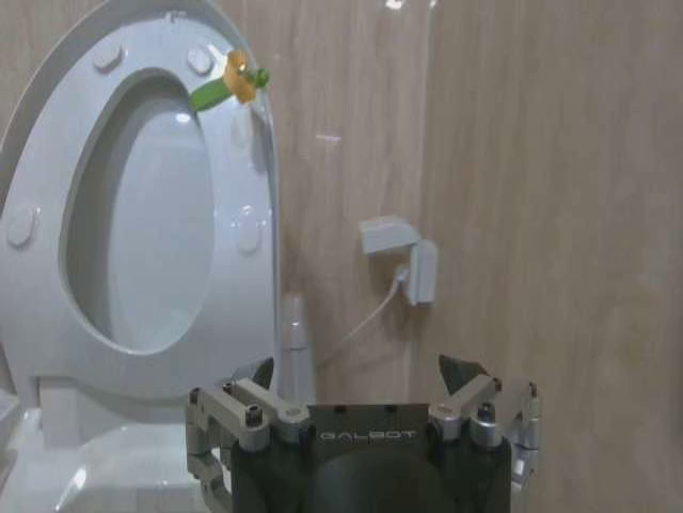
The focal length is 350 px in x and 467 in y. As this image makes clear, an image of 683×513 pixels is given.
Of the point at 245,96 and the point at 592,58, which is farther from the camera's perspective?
the point at 245,96

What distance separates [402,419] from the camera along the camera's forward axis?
0.13 metres

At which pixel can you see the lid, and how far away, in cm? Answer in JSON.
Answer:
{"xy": [140, 226], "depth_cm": 53.5}

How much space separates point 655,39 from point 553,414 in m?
0.27

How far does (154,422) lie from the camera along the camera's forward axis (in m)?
0.54

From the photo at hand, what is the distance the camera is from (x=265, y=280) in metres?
0.48

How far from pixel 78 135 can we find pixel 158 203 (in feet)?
0.42

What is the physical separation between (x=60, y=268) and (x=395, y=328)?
2.460 feet

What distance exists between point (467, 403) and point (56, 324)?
1.806 feet

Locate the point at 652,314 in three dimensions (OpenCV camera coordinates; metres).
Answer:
(0.233, 0.030, 0.259)

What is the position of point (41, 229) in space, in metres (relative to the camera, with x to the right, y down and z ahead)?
(-0.413, -0.034, 0.457)

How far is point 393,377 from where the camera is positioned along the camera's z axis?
38.98 inches

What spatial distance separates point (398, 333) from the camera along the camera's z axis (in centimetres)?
97.7

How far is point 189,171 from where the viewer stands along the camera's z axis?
0.54m

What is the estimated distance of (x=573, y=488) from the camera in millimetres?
336

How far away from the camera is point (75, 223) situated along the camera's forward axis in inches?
20.18

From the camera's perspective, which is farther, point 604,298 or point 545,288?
point 545,288

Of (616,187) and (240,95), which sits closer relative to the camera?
(616,187)
